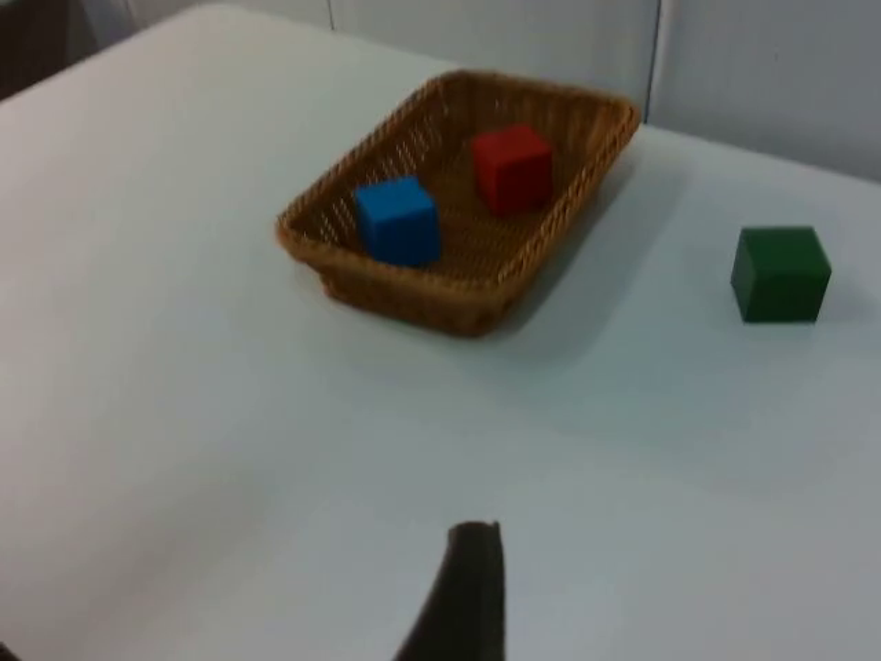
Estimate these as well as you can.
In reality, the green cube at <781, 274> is 65 millimetres wide.
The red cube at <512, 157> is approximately 60 millimetres in width.
